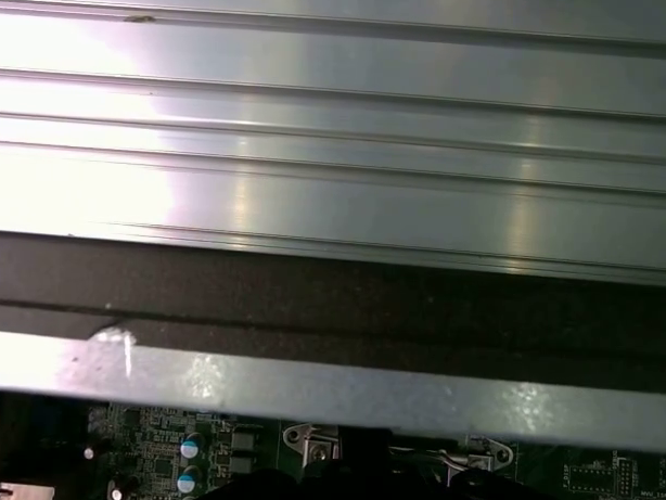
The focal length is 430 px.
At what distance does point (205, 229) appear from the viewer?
0.225m

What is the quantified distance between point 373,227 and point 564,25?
5.49 inches

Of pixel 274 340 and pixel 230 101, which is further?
pixel 230 101

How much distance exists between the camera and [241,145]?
0.741ft

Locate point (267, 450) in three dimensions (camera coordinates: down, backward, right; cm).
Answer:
(9.1, -19.2, -3.0)

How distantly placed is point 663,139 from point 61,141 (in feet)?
1.009

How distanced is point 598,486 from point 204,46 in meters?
0.286

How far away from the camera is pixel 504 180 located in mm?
219

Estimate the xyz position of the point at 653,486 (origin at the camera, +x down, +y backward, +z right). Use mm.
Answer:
(105, -188, 142)

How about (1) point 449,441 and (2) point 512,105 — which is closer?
(1) point 449,441

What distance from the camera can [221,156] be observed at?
0.225 meters

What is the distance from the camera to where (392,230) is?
0.732ft

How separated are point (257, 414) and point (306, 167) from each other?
18.7 cm

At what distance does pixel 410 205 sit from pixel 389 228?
1.6cm

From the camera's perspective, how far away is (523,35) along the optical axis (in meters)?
0.218

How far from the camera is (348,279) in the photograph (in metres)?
0.049

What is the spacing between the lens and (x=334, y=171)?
8.83 inches

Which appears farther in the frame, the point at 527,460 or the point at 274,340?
the point at 527,460

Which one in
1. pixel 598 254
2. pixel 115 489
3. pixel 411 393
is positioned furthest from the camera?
pixel 598 254

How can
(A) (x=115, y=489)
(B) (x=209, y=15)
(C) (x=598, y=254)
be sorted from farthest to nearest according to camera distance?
(B) (x=209, y=15), (C) (x=598, y=254), (A) (x=115, y=489)

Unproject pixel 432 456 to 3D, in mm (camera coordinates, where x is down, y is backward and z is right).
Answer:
(91, -187, 44)

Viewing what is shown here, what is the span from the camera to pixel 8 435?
0.562ft
